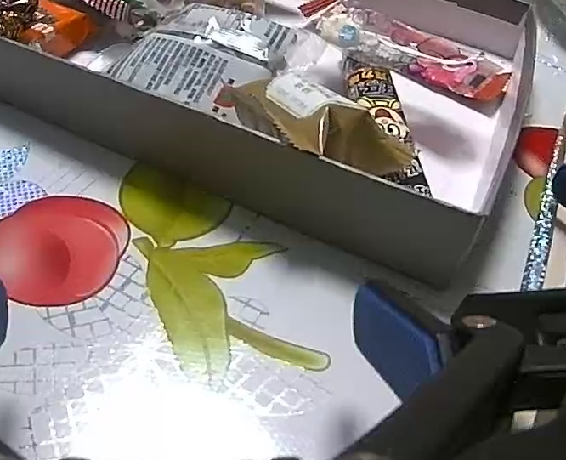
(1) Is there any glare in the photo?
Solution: Yes, near the bottom left
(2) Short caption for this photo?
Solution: Packaged snacks in an open box
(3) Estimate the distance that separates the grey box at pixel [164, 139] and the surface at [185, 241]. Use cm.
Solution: About 4.1 cm.
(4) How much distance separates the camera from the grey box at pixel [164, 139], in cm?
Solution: About 23.5 cm.
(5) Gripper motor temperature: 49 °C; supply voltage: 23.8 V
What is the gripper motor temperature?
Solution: 49 °C
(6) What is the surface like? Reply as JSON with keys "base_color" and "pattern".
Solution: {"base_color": "white", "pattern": "red and green plant print"}
